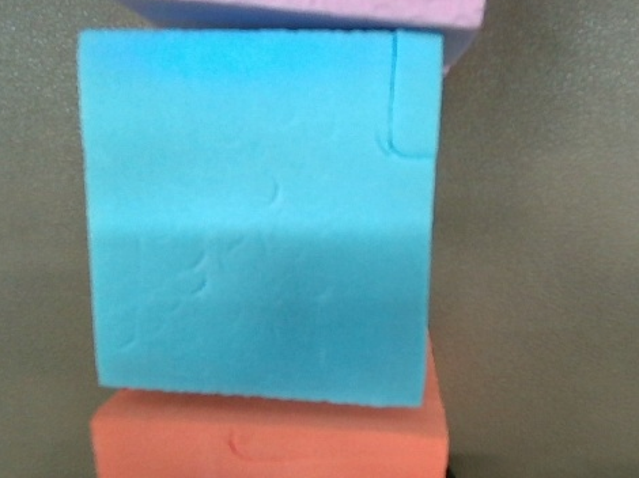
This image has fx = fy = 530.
Q1. Depth to the surface at column 113, row 255, please.
A1. about 90 millimeters

Q2. What's the difference between how far the surface at column 630, row 452 is and how far the surface at column 142, row 379 is from the camera?
A2. about 52 millimeters

Q3. From this vantage point, how far off is the surface at column 264, row 285?
A3. about 89 millimeters

Q4. nearer the camera? the surface at column 545, row 455 or the surface at column 322, row 61
A4. the surface at column 322, row 61

Q5. Give me the range from the camera to the surface at column 21, row 69.
A5. about 149 millimeters

Q6. how far the surface at column 630, row 452 from the surface at column 142, row 379
A6. about 133 millimeters

